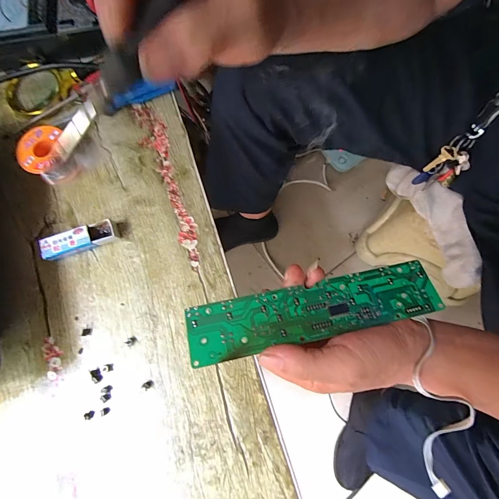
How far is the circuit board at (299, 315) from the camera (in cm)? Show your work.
Edge pixels: (187, 340), (431, 284)
Physical size ≈ 20.4 cm
Apparent size = √((431 - 187)² + (340 - 284)²) = 250 px
Focal length ≈ 290 px
Distance = focal length × physical size / apparent size = 290 × 20.4 / 250 = 23.7 cm
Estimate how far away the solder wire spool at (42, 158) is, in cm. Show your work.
Edge pixels: (31, 128), (57, 183)
Physical size ≈ 6.6 cm
Apparent size = √((57 - 31)² + (183 - 128)²) = 61 px
Distance = focal length × physical size / apparent size = 290 × 6.6 / 61 = 31.4 cm
